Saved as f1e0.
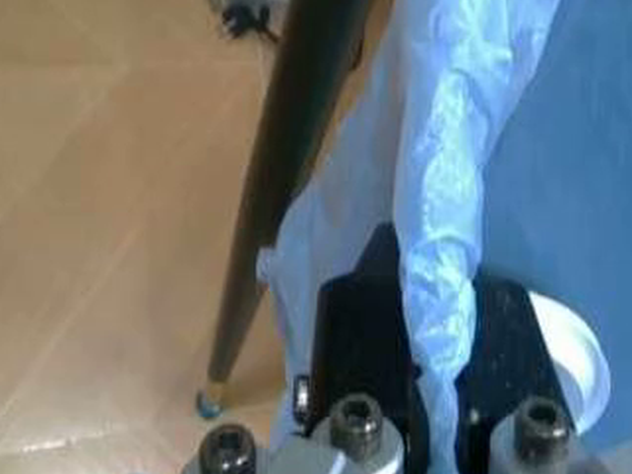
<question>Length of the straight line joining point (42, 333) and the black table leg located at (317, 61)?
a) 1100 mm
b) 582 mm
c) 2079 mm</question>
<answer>b) 582 mm</answer>
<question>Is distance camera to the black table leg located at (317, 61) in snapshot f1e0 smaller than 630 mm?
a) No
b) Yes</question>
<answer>b) Yes</answer>
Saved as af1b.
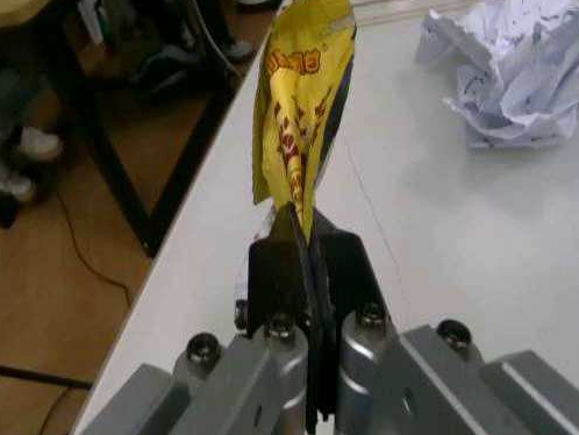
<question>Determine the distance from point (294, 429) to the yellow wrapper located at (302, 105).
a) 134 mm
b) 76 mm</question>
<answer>b) 76 mm</answer>
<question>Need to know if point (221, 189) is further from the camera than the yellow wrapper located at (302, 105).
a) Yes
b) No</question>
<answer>a) Yes</answer>
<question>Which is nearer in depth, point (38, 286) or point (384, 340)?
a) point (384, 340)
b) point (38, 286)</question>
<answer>a) point (384, 340)</answer>
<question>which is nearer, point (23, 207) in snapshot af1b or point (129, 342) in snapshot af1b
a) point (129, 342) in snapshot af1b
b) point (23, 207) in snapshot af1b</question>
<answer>a) point (129, 342) in snapshot af1b</answer>
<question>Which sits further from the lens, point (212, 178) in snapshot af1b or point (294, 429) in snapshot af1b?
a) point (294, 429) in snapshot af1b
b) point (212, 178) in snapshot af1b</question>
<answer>b) point (212, 178) in snapshot af1b</answer>
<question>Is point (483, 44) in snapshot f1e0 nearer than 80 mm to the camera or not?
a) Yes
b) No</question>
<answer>b) No</answer>
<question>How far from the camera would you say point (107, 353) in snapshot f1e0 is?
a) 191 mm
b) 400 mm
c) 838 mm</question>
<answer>c) 838 mm</answer>
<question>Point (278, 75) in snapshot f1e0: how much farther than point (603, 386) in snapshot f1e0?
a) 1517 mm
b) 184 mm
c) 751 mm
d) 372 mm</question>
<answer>b) 184 mm</answer>
